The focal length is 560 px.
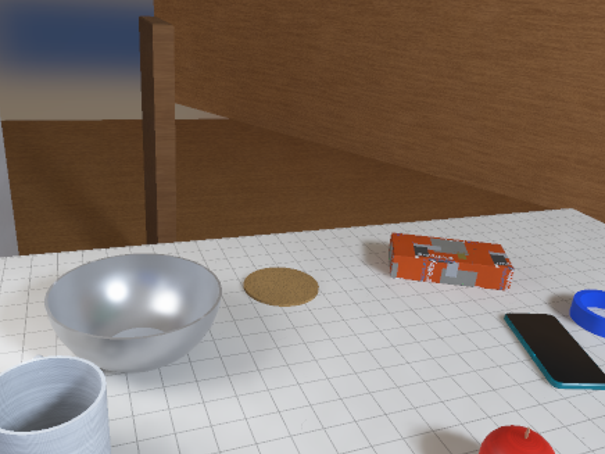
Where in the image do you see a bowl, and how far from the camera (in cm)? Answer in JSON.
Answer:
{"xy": [133, 310], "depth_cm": 66.7}

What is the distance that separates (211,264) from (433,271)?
1.066 ft

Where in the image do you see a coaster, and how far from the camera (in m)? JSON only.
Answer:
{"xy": [280, 286], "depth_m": 0.770}

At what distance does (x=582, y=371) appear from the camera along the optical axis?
0.64 meters

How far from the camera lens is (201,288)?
657mm

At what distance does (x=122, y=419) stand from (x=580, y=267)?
0.74 m

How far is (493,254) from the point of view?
84.2cm

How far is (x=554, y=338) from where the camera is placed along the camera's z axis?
69.6 cm

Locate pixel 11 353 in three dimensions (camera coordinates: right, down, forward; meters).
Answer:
(-0.311, 0.135, 0.599)

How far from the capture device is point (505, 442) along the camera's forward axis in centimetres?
45.8

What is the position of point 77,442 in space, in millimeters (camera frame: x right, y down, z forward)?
(-164, 157, 408)

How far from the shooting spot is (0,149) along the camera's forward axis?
1.66 metres

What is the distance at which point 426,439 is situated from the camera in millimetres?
530

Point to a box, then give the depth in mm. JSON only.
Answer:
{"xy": [450, 261], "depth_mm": 809}

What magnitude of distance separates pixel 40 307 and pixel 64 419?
0.23 metres

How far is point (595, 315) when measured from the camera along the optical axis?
0.72 metres
